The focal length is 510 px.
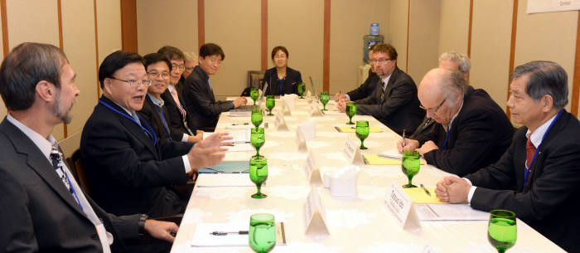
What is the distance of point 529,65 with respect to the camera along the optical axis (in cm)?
223

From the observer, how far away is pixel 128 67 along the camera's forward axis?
2615 mm

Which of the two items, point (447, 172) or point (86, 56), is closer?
point (447, 172)

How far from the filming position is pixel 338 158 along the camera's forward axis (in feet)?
9.27

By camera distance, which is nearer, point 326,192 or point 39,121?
point 39,121

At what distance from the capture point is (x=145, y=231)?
214 centimetres

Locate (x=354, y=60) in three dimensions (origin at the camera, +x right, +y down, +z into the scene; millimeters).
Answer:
(1259, -1283, 9938)

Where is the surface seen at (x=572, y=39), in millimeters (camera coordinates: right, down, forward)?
(2455, -755, 4398)

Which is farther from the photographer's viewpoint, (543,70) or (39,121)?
(543,70)

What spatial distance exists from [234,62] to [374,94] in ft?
14.5

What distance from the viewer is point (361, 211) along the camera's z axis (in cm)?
191

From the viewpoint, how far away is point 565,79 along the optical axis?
2.17 m

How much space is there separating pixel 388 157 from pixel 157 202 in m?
1.27

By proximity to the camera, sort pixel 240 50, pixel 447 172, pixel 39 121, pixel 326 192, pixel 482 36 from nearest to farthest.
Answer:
pixel 39 121 < pixel 326 192 < pixel 447 172 < pixel 482 36 < pixel 240 50

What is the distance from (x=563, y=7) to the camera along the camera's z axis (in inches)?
177

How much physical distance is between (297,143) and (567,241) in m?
1.62

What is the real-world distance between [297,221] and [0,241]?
3.03 feet

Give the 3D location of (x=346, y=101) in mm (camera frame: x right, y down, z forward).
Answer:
(558, -245, 4988)

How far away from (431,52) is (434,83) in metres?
5.68

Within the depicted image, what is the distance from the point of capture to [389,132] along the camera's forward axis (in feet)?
12.3

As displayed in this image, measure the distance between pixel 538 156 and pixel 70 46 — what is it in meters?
5.24

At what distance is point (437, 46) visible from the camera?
830cm

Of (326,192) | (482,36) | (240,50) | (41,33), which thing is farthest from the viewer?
(240,50)
